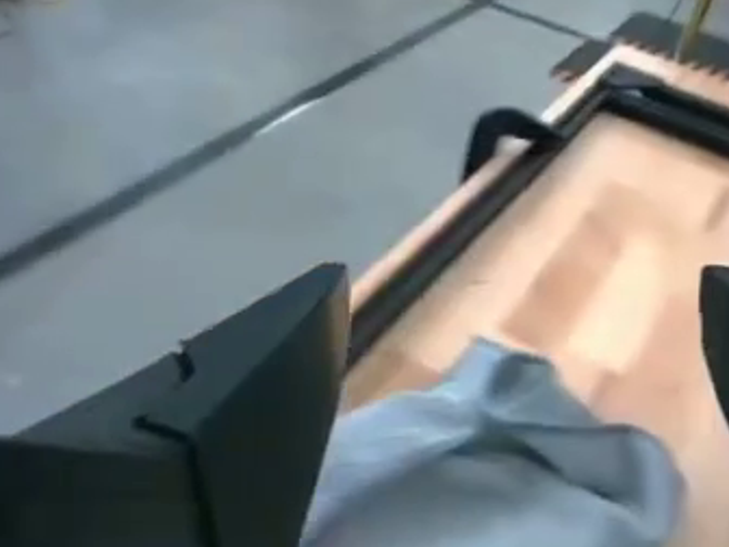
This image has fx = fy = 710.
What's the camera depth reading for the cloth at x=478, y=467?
Approx. 327 millimetres
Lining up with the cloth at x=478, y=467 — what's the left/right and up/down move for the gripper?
Left 3 millimetres, then down 185 millimetres
